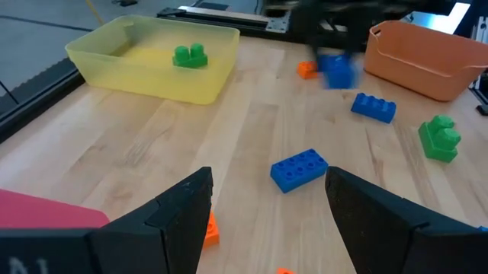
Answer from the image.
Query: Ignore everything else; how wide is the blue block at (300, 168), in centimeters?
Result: The blue block at (300, 168): about 3.4 centimetres.
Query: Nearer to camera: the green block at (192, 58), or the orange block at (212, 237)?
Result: The orange block is closer to the camera.
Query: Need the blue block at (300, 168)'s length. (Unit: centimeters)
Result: I'd guess 6.6 centimetres.
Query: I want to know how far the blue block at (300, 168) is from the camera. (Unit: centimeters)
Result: Maybe 29.3 centimetres.
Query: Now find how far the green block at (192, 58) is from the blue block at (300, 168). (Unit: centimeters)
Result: The distance is about 31.8 centimetres.
